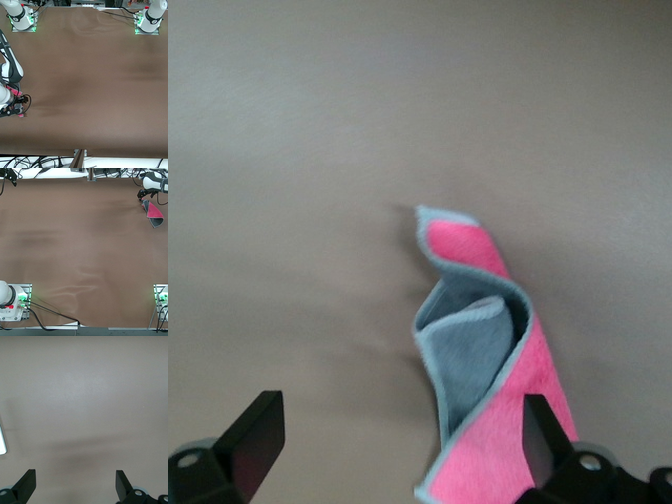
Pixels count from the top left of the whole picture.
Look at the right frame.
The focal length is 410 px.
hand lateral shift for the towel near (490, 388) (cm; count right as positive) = 4
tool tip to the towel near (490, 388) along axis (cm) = 5
